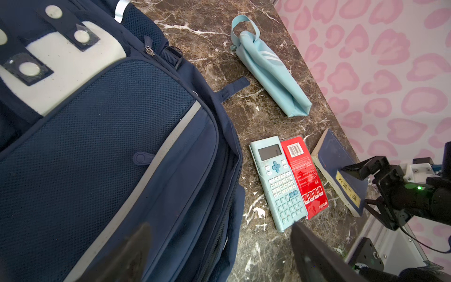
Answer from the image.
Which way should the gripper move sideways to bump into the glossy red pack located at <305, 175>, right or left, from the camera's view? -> Right
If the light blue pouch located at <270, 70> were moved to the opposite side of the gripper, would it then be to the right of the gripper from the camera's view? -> No
